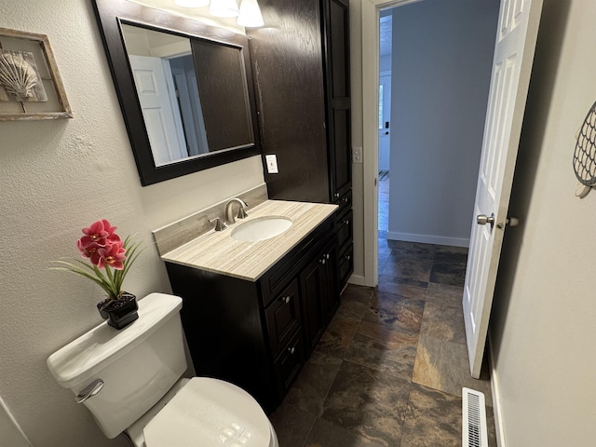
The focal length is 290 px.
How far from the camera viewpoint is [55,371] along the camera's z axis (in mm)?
919

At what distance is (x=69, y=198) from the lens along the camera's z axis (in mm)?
1027

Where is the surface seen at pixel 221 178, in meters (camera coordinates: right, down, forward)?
(-0.44, -0.26, 1.66)

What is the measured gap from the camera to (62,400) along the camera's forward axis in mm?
1041

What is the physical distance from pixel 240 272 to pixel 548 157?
3.79 feet

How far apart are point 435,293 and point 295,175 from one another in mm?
1427

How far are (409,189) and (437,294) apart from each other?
46.0 inches

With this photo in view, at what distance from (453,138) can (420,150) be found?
296mm

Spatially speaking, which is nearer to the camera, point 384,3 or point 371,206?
point 384,3

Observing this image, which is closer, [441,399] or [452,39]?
[441,399]

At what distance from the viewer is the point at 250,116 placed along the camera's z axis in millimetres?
1795

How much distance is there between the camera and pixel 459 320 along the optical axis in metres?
1.97

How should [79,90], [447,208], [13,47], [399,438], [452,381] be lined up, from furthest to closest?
[447,208] → [452,381] → [399,438] → [79,90] → [13,47]

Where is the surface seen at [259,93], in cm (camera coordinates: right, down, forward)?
(-24, -80, 180)

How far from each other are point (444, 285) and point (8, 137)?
264 cm

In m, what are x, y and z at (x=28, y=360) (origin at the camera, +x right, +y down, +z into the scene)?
(-0.88, 0.45, 0.95)

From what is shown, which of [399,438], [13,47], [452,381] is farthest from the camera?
[452,381]

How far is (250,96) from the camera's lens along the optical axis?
5.85 feet

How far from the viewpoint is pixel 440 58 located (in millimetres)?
2514

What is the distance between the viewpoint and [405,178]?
2.98 m

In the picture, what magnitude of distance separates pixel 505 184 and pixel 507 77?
1.56 ft

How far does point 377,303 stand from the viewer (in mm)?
2213

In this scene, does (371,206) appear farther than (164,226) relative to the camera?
Yes
